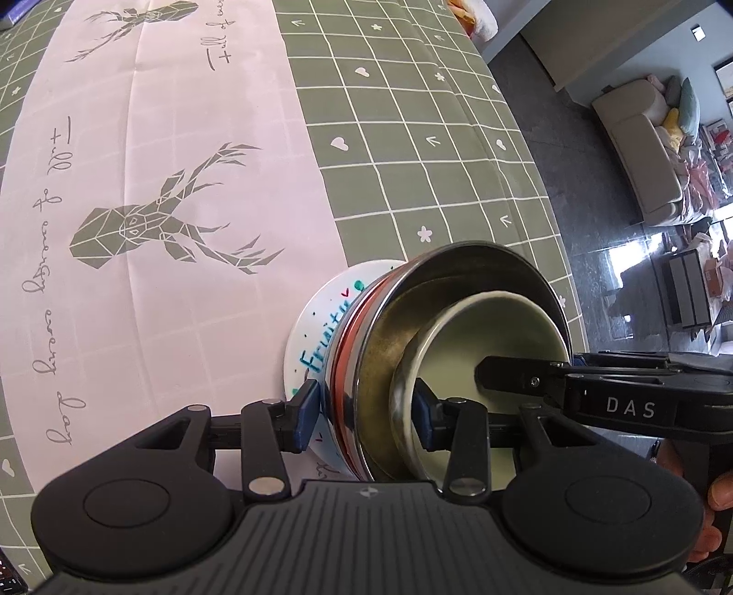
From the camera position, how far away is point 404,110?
30.2cm

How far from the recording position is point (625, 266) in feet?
5.640

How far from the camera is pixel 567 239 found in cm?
149.0

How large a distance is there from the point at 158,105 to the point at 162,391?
235mm

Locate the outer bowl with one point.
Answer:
(367, 366)

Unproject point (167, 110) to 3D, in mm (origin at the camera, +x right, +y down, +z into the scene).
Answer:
(-170, -167, 219)

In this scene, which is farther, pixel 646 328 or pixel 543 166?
pixel 646 328

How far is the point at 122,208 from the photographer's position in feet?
0.647

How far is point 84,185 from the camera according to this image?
0.612 ft

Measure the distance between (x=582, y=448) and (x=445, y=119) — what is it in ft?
1.138

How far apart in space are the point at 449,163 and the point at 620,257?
2059 mm

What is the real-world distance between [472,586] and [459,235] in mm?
285

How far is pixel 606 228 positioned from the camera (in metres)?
1.683

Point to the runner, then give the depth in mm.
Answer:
(151, 151), 211 mm

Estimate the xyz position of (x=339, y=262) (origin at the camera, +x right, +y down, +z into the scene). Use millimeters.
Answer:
(-21, -31, 248)

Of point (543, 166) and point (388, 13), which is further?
point (543, 166)

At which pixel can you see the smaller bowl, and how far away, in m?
(495,330), 0.159 m

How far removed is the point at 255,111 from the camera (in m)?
0.247

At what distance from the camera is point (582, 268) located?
1.501 m

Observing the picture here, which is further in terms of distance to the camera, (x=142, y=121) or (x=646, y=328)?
(x=646, y=328)
